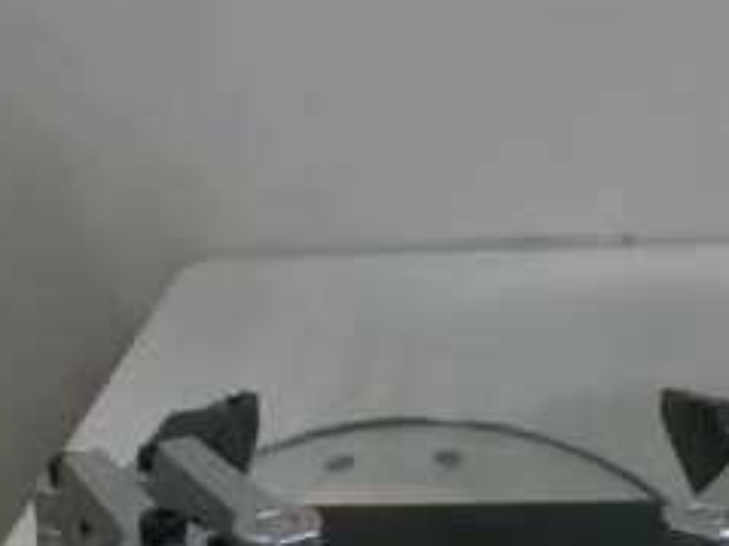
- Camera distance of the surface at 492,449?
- 50.1 centimeters.
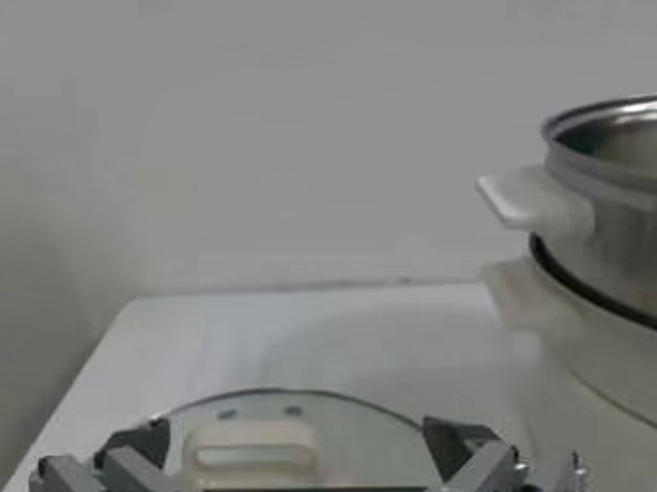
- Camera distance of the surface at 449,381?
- 53.7 centimeters.
